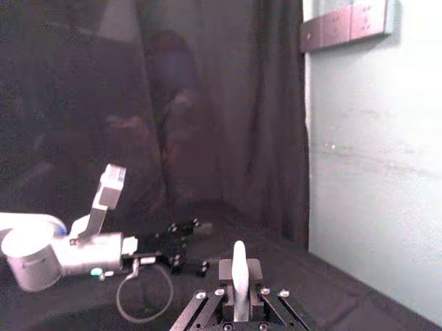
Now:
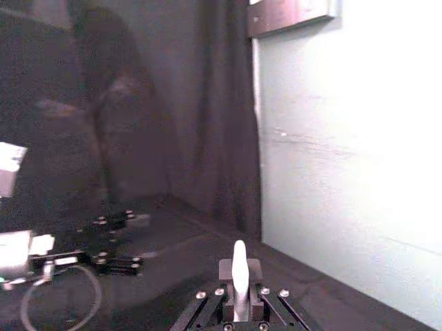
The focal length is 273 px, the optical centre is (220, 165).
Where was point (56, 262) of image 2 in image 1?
[140, 261]
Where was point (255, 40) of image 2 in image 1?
[307, 55]
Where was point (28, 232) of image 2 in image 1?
[119, 235]
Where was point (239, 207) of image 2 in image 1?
[286, 215]
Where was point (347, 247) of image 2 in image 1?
[398, 262]
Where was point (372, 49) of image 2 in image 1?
[432, 66]
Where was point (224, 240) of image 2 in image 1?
[276, 248]
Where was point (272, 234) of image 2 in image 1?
[319, 243]
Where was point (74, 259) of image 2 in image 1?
[154, 260]
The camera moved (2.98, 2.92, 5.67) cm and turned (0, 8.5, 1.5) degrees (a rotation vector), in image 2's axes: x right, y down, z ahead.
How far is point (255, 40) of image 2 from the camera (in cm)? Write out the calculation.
Match in image 1: (307, 55)
Lens distortion: small
With the camera's turn undone = (307, 55) rotated by (0, -8.5, -1.5) degrees = (261, 57)
Parallax in y = 57 - 40 = 17 px
Pixels from centre = 57 - 165 = -108 px
Depth = (focal length · move down - pixels from centre · move ahead) / parallax = (273 · 2.92 - (-108) · 5.67) / 17 = (797.16 - (-612.36)) / 17 = 1409.52 / 17 = 82.9 cm
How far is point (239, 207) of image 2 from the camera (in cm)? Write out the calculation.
Match in image 1: (286, 215)
Lens distortion: small
With the camera's turn undone = (286, 215) rotated by (0, -8.5, -1.5) degrees = (246, 213)
Parallax in x = 246 - 239 = 7 px, too small to triangulate
Estimated depth ≈ 93.9 cm
